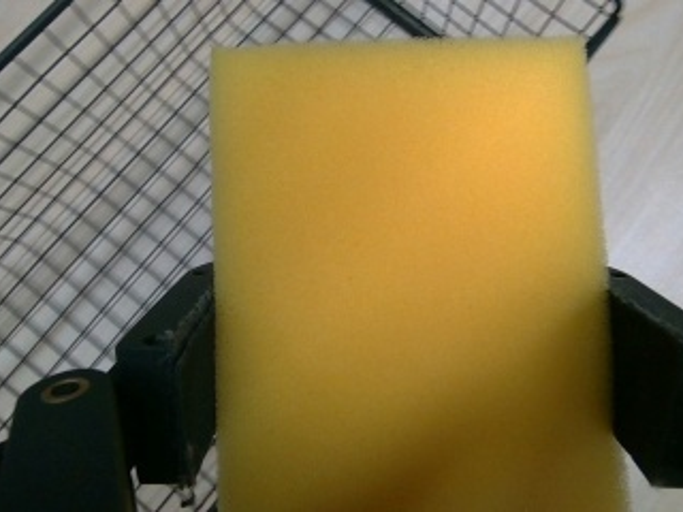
What is the depth value of point (314, 201) (inches)?
Answer:
3.1 inches
Along the viewing direction, how far away is point (265, 301) (inches)?
Answer:
3.0 inches
What's the as-the-crow-flies distance from point (314, 201) to point (265, 301) (inches)?
Answer:
0.7 inches
Is it more than 6.7 inches from the camera to point (274, 222)? Write 1 for yes and 0 for no.
Answer:
0
Tell me the distance from the viewpoint to point (528, 438). Report lengths in inches.
Answer:
3.0 inches
Please report the distance between the lens and point (342, 363). Report lengths in inches.
Answer:
3.0 inches
